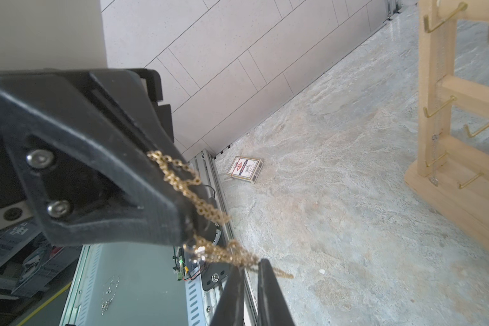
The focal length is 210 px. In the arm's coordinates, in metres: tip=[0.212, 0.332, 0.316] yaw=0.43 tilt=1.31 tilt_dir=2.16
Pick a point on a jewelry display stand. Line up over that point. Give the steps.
Jewelry display stand: at (478, 207)
Spot straight below the gripper: (251, 268)
Gap right in the picture: about 0.189 m
Gap up in the picture: about 0.122 m
Picture right, in the arm's axes = (cos(yaw), sin(yaw)) = (cos(0.43), sin(0.43)) = (0.909, 0.417)
Picture up, in the arm's axes = (-sin(yaw), cos(yaw)) = (-0.417, 0.909)
Move = gap right * picture right + gap up * picture up = 0.189 * (0.909, 0.417) + 0.122 * (-0.417, 0.909) = (0.121, 0.190) m
Target = tip + move = (0.212, 0.332) + (0.121, 0.190) = (0.333, 0.522) m
Distance to move = sqrt(0.121^2 + 0.190^2) = 0.225 m
Lined up before the move (within 0.02 m)? 0.225 >= 0.02, so no
